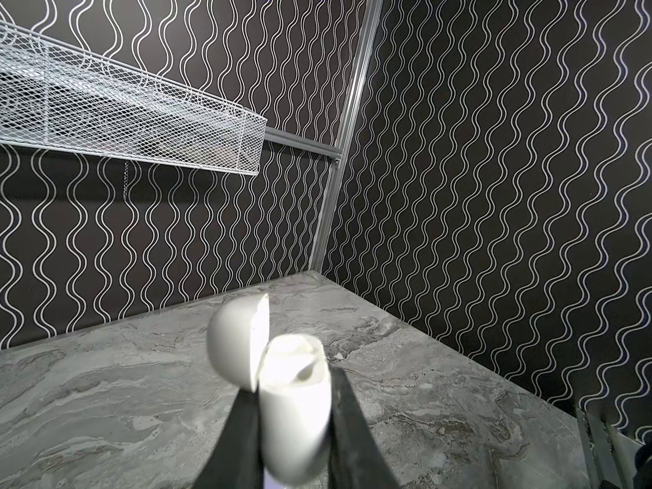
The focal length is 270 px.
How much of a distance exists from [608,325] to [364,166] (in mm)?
661

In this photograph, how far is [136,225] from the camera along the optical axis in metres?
0.507

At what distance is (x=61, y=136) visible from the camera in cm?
28.4

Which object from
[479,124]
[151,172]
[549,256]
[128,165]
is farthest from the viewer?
[479,124]

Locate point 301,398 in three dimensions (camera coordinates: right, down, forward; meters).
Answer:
(-0.007, 0.037, 0.072)

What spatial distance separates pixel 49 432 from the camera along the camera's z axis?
0.308 m

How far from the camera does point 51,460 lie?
286 millimetres

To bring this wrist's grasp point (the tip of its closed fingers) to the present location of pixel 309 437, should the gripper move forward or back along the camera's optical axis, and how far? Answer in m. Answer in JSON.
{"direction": "back", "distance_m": 0.024}

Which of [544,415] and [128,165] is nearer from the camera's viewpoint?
[128,165]

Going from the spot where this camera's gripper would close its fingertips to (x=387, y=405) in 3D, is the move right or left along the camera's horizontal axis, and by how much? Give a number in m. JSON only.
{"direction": "right", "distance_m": 0.115}

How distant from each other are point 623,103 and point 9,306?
113.2 centimetres

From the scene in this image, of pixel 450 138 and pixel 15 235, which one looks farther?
pixel 450 138

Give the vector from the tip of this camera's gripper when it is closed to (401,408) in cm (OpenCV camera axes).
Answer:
(13.9, 22.2, 41.6)

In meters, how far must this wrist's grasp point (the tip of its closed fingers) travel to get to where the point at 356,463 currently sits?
0.038

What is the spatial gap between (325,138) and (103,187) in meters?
0.634

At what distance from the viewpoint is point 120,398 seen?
1.213 feet

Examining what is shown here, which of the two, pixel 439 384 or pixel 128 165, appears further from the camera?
pixel 439 384

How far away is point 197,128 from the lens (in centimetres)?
40.3

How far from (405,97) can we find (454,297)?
55.1cm

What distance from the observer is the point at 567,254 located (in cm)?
63.9

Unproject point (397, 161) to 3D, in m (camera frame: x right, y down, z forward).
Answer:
(0.212, -0.238, 0.845)

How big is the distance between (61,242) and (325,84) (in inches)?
29.18

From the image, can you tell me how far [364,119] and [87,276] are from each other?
84.0cm

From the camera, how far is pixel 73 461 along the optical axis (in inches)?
11.48

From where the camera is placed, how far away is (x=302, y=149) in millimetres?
817

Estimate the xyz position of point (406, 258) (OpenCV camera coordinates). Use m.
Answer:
(0.237, 0.037, 0.854)

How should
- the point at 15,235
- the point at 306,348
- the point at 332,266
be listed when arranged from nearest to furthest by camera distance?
the point at 306,348, the point at 15,235, the point at 332,266
